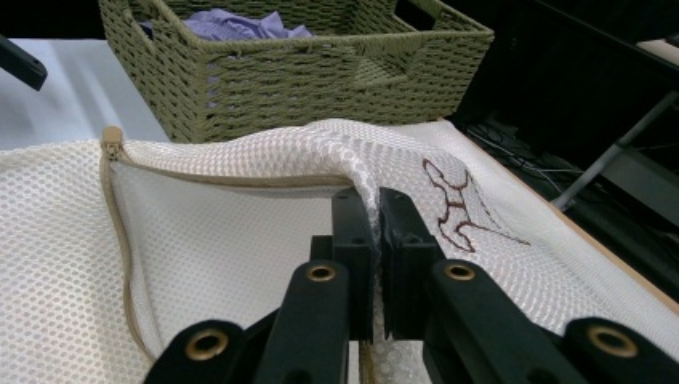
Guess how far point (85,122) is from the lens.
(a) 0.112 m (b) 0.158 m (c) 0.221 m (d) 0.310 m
(d)
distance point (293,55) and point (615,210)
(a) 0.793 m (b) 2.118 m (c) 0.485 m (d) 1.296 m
(b)
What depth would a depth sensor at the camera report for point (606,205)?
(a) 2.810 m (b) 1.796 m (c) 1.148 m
(b)
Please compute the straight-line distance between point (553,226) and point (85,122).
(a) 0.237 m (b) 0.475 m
(b)
